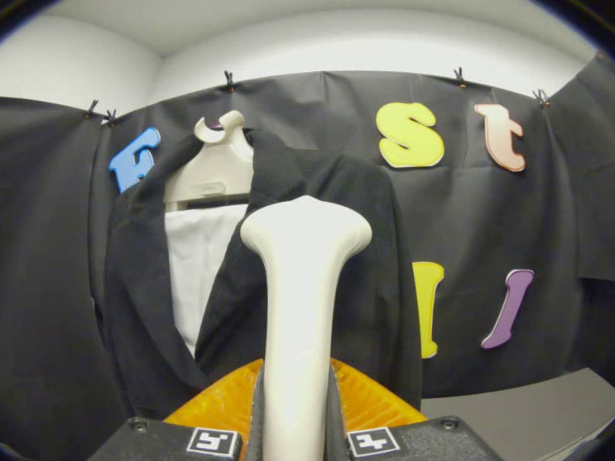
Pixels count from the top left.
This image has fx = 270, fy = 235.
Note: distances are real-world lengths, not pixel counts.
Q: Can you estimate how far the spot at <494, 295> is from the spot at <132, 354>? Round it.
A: 33 inches
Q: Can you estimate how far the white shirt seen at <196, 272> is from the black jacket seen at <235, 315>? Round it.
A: 3 inches
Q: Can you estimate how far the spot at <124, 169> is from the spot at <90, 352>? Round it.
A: 31 inches
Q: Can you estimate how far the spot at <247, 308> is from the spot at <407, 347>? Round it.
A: 7 inches
